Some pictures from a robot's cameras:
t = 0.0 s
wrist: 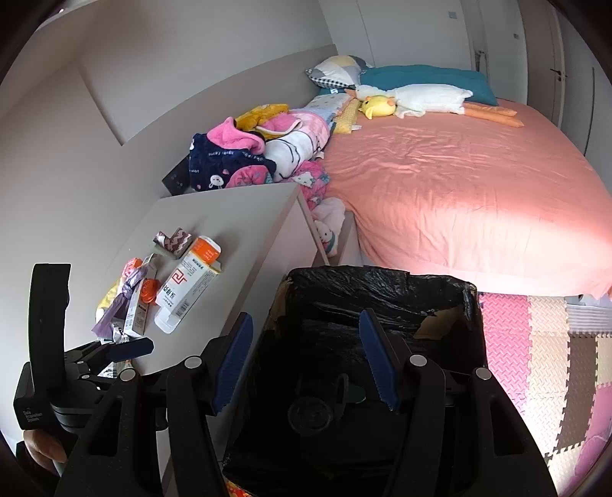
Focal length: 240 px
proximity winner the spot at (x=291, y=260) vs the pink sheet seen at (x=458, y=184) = The spot at (x=291, y=260)
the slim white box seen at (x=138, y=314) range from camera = 30.3 centimeters
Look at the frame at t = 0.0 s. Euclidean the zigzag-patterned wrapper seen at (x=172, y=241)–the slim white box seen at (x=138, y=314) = 14.4 centimeters
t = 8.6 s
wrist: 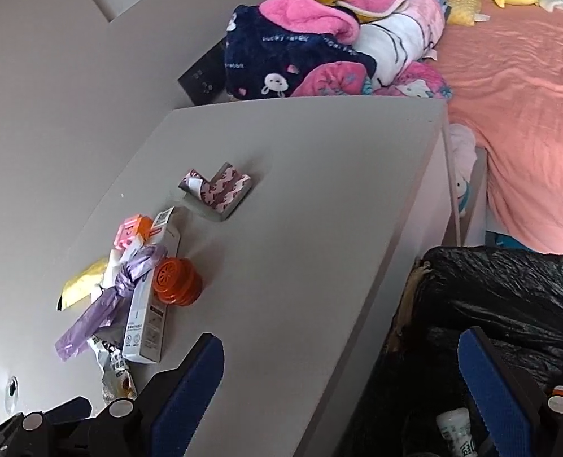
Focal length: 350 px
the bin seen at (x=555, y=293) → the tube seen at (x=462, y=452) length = 22.1 centimeters
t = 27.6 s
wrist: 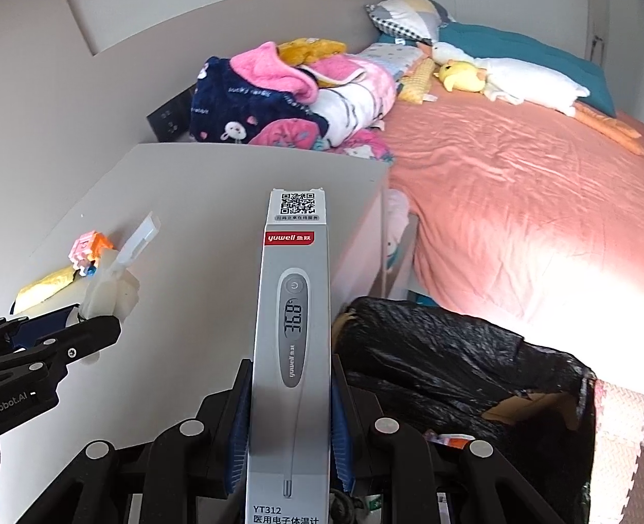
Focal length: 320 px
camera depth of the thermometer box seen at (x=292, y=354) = 10.4 centimeters
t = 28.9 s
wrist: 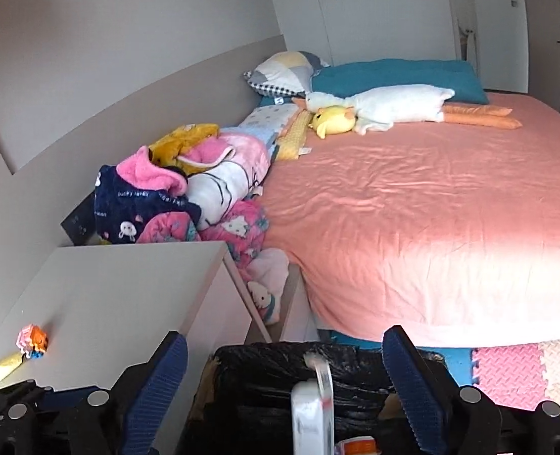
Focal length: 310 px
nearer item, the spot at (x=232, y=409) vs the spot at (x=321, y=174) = The spot at (x=232, y=409)
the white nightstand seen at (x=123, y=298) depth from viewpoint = 41.2 centimeters
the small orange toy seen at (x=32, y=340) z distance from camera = 33.7 centimeters
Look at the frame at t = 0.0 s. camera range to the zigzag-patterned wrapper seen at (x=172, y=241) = 37.4 centimeters
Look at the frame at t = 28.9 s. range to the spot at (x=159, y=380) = 8.5 centimeters
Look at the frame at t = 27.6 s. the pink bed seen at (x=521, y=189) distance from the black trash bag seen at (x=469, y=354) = 62.1 centimeters
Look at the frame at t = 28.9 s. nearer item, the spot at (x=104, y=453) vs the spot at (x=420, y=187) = The spot at (x=104, y=453)
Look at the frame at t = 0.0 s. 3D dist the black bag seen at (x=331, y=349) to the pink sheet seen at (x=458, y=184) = 70.4 centimeters
